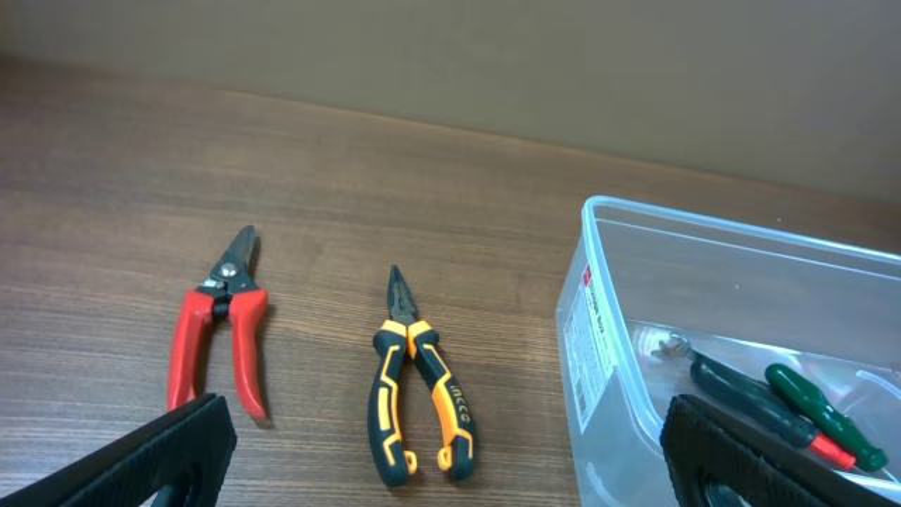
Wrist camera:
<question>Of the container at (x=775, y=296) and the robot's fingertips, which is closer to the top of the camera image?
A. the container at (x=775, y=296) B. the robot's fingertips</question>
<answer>A</answer>
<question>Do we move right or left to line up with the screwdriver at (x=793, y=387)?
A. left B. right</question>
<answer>B</answer>
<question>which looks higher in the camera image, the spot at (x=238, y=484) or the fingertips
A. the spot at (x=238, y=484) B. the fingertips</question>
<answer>B</answer>
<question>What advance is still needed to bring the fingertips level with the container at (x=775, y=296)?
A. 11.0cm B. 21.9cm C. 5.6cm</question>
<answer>B</answer>
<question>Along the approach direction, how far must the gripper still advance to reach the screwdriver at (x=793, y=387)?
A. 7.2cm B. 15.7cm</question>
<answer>B</answer>
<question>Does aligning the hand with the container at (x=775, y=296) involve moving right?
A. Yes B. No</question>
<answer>A</answer>
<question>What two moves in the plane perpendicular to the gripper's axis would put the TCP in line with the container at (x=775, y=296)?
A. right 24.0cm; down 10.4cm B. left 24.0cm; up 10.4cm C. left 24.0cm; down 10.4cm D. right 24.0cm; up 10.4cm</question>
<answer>A</answer>
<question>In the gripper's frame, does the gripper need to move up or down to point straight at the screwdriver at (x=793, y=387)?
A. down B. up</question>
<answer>A</answer>
